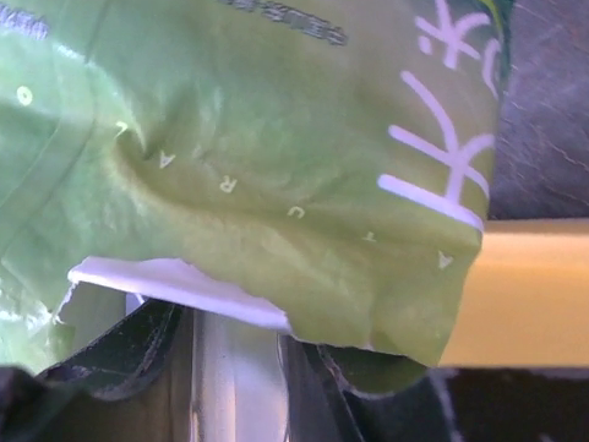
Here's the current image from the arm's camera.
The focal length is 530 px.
(1) How far away from the viewer does the surface at (67, 334) sit?
Solution: The surface at (67, 334) sits about 10.8 cm away.
(2) I'd like the distance from the camera to the surface at (301, 425).
Solution: The depth is 8.7 cm.
(3) Measure the surface at (195, 195) to the surface at (67, 334), straight line.
Solution: The distance is about 4.1 cm.
(4) What is the direct line distance between the surface at (301, 425) and the surface at (380, 176)?
Solution: That's roughly 4.7 cm.
(5) What's the length of the vector from the surface at (413, 203) to the surface at (469, 39)?
Solution: Estimated: 4.2 cm.
(6) For the surface at (533, 168) and the surface at (195, 195), which is farther from the camera?
Solution: I think the surface at (533, 168).
